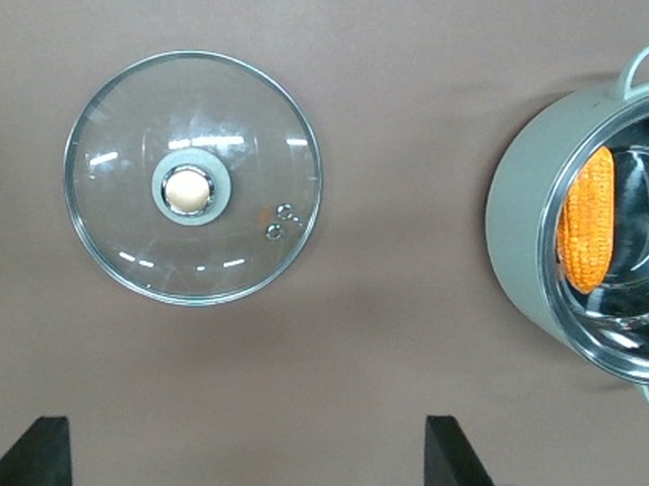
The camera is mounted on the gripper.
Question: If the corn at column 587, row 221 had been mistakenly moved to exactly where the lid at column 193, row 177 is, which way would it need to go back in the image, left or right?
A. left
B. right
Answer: B. right

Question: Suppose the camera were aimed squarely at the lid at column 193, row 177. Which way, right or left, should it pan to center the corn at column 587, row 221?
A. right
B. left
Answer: A. right

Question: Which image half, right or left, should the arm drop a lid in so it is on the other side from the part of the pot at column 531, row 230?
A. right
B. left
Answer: B. left

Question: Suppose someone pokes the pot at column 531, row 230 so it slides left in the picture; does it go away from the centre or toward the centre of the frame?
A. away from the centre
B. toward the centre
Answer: B. toward the centre

